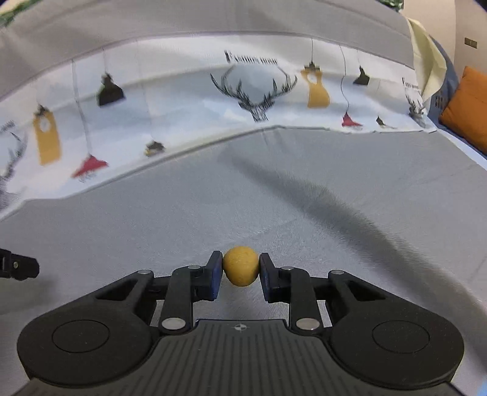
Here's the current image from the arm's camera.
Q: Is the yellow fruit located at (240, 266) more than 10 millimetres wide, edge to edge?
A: Yes
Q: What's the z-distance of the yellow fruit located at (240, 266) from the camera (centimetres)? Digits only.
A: 12.1
